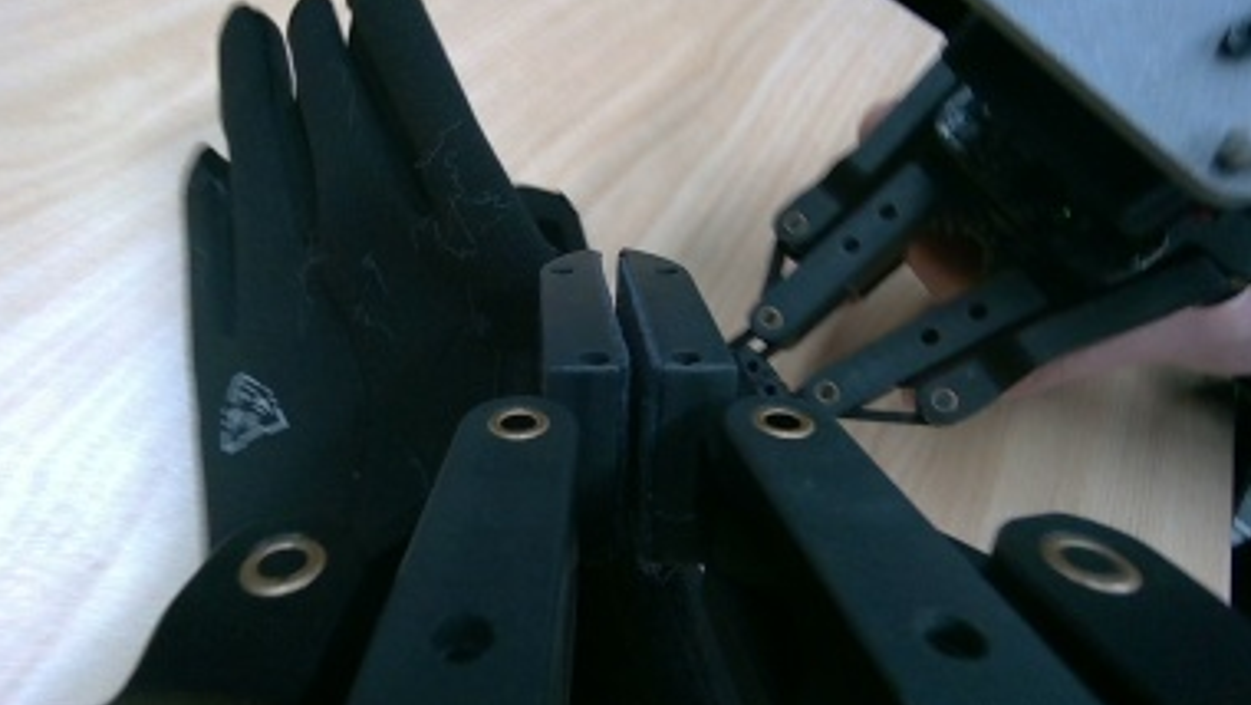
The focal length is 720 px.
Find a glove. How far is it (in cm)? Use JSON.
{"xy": [373, 242], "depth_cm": 19.1}
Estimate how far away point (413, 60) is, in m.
0.20
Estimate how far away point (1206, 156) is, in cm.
9.3
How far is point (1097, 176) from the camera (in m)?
0.12
